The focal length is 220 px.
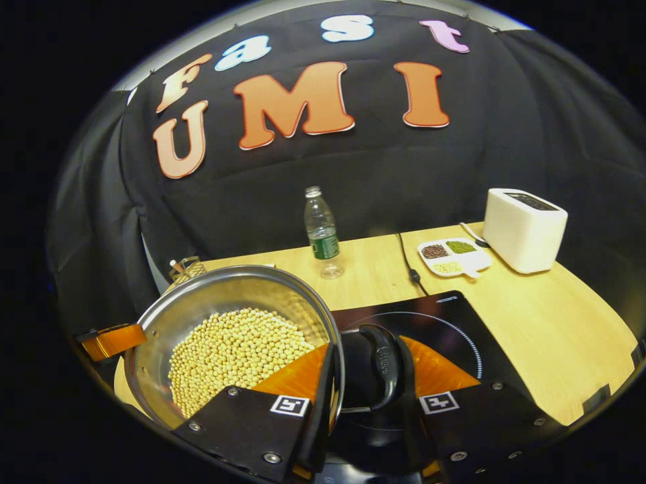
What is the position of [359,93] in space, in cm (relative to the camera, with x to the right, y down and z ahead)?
(8.2, -52.2, 50.3)

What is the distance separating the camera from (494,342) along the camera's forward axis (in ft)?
0.565

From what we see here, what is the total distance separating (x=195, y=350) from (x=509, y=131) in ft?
3.563

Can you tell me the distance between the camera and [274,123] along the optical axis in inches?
22.33

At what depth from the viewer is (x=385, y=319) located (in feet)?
0.922

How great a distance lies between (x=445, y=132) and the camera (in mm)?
535

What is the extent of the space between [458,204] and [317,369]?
2.530 feet

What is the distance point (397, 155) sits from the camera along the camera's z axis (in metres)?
0.599

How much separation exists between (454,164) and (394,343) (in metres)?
0.714

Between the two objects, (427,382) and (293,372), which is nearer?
(427,382)

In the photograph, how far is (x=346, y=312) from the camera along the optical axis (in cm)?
32.3

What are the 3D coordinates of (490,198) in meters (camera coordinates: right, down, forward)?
(0.403, -0.128, 0.399)

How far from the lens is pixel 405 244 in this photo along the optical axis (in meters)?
0.575

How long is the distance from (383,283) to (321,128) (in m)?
0.531

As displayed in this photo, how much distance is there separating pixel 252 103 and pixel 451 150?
68.6 cm

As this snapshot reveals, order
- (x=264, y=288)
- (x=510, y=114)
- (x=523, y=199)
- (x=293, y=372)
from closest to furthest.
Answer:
(x=293, y=372), (x=264, y=288), (x=523, y=199), (x=510, y=114)

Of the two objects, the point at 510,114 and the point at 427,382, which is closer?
the point at 427,382

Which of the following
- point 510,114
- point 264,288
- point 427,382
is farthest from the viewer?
point 510,114

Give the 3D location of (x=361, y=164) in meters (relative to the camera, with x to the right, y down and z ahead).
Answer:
(0.110, -0.275, 0.622)

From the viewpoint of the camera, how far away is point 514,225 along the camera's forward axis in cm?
30.6

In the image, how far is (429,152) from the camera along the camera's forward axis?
58.0 cm

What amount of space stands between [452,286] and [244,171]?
0.698 meters

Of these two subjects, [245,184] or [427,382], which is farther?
[245,184]
